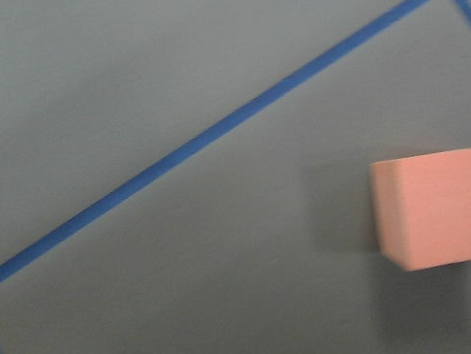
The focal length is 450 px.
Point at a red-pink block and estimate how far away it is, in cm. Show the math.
Location: (441, 203)
Endpoints: (433, 153), (450, 262)
Size in pixels = sqrt((450 - 433)^2 + (262 - 153)^2) = 110 px
Actual size: about 6.0 cm
Depth = focal length * actual size / size in pixels = 450 * 6.0 / 110 = 24.5 cm
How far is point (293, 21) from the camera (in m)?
0.301
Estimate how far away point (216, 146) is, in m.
0.293
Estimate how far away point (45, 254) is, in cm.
28.2
